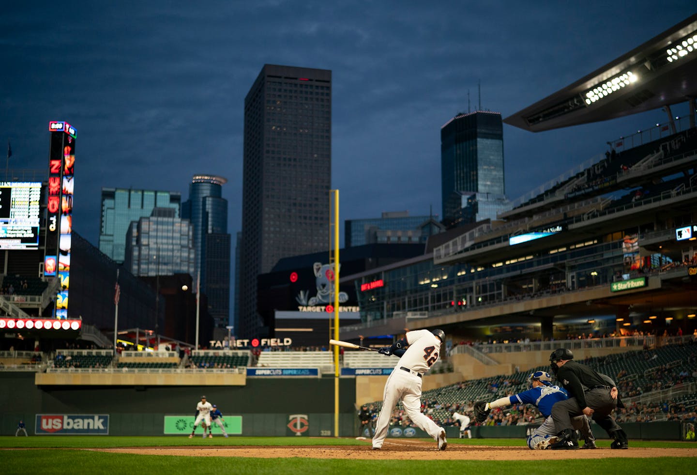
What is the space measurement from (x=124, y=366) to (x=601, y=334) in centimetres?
3495

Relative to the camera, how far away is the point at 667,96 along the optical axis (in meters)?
61.3

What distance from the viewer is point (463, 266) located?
69.8 metres

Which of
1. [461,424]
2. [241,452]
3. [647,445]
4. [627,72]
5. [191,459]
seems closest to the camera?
[191,459]

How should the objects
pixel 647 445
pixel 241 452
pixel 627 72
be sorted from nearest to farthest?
pixel 241 452, pixel 647 445, pixel 627 72

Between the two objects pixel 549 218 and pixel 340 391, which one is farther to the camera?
pixel 549 218

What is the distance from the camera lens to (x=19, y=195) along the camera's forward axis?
178 feet

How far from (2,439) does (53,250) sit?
2557 centimetres

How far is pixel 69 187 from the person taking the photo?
55656mm

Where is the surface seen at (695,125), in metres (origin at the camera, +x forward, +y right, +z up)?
(58.16, 26.92, 8.70)

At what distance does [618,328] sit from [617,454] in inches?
1761

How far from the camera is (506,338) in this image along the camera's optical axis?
6631 centimetres

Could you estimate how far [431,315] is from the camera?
69625mm

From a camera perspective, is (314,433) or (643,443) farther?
(314,433)

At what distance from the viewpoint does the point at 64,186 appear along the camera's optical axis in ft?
181

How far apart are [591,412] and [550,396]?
4.37 ft

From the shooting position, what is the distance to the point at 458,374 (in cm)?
5103

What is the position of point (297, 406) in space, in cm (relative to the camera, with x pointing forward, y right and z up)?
(4997, -337, -1125)

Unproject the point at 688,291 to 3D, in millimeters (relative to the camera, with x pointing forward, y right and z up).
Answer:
(47094, 21309, -3372)

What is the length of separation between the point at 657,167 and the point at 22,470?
51466 millimetres

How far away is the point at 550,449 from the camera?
1312 cm

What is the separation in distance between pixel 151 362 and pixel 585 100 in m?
42.2

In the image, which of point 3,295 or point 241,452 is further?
point 3,295
